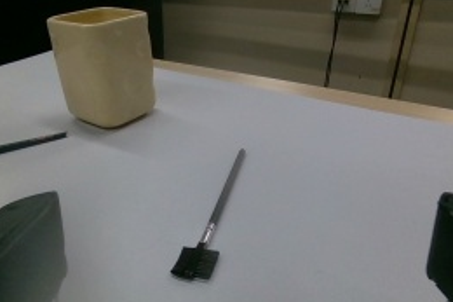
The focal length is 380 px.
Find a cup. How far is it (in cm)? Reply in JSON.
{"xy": [100, 42], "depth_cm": 36.0}
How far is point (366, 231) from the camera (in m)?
0.262
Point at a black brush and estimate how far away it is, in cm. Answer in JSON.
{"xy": [196, 262], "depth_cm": 23.8}
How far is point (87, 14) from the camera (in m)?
0.420
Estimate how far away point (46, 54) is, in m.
0.697
